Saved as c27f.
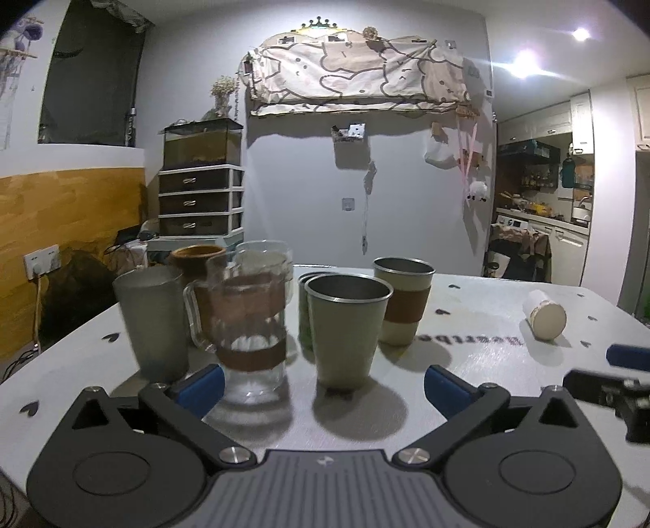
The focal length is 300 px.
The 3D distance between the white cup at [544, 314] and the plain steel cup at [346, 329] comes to 353 mm.
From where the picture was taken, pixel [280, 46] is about 1029 mm away.
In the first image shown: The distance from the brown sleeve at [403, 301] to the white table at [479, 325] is 193 mm.
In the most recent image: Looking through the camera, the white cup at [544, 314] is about 391 mm away.
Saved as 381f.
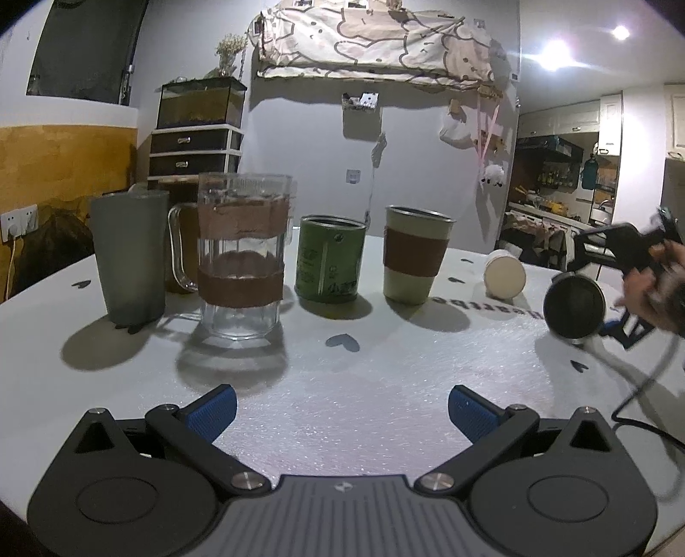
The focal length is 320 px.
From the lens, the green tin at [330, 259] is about 331 mm away.
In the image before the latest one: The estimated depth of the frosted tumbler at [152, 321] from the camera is 266 mm.
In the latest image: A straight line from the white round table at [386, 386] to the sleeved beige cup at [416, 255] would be 171 mm long.
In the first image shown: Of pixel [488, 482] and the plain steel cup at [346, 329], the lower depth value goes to pixel [488, 482].
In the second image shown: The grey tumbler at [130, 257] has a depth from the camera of 227 mm.
